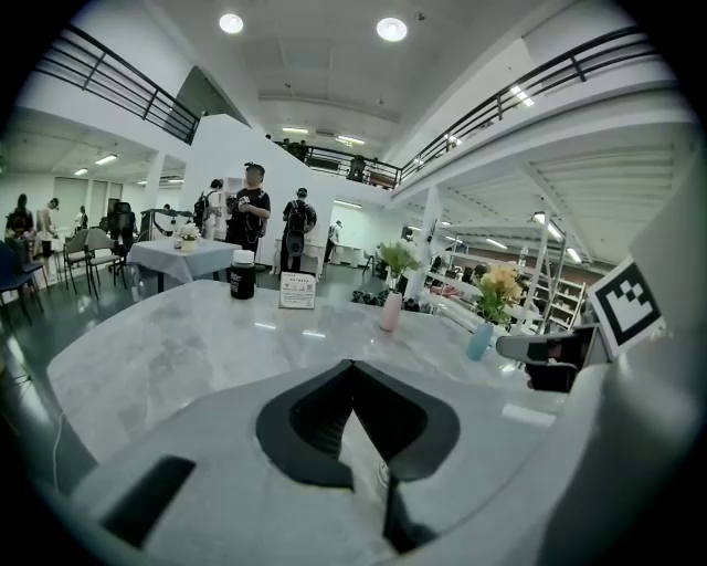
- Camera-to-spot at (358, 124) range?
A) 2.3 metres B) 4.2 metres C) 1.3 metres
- B) 4.2 metres
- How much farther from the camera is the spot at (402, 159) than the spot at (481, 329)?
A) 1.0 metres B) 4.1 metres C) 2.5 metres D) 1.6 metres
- B) 4.1 metres
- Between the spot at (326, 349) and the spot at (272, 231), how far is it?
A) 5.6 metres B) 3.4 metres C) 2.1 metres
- B) 3.4 metres
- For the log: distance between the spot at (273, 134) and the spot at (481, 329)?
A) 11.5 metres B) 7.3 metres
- B) 7.3 metres
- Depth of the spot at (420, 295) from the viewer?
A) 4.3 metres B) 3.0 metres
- B) 3.0 metres
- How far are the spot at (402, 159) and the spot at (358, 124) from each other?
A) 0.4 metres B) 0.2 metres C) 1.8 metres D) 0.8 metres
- C) 1.8 metres
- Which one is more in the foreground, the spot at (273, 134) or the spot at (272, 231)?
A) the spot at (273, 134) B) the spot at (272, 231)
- B) the spot at (272, 231)
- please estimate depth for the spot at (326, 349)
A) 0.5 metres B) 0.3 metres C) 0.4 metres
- C) 0.4 metres
